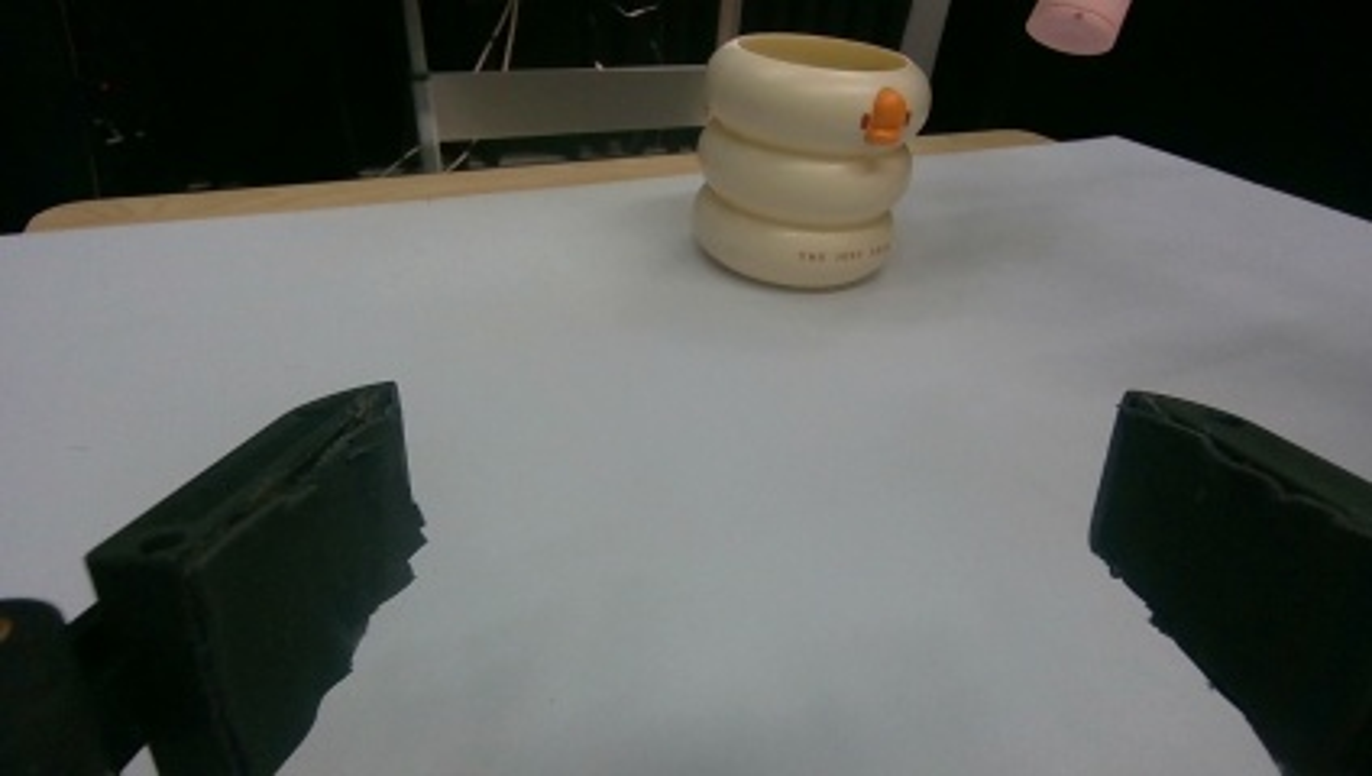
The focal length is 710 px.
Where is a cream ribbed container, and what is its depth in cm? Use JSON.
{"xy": [817, 98], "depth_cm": 28.6}
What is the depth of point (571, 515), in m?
0.211
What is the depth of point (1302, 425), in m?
0.280
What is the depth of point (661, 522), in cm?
21.1
